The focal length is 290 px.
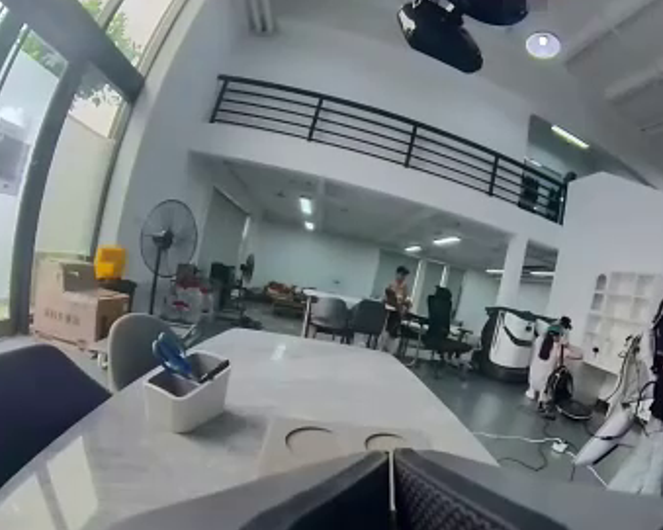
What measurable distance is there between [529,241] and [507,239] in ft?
1.314

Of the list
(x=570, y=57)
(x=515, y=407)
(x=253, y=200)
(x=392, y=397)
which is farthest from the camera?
(x=253, y=200)

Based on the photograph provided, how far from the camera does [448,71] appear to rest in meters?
4.165

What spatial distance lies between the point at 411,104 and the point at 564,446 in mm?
4703

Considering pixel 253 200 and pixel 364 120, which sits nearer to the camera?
pixel 364 120

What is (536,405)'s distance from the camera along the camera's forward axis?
242.8 cm

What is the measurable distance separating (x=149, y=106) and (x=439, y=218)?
4331mm

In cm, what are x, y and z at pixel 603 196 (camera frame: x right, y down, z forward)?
(383.0, -112.4, 315.0)

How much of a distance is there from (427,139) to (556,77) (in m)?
3.013

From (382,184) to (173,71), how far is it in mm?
2959

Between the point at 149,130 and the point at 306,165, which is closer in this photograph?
the point at 149,130

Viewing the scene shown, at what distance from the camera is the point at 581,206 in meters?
3.576

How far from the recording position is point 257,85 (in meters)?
4.093

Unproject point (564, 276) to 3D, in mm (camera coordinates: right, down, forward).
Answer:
(3515, 98, 3634)

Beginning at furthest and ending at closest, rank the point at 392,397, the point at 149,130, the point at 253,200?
the point at 253,200, the point at 149,130, the point at 392,397

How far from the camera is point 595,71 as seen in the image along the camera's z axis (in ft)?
11.725

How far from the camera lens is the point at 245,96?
163.39 inches

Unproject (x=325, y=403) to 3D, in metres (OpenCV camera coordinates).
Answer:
(-0.018, 0.291, 0.579)

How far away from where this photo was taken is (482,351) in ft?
11.849

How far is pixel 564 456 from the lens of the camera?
1.416 meters

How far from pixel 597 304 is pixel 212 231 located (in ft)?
21.118

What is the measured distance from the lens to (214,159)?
15.455 ft

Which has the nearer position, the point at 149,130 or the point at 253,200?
the point at 149,130
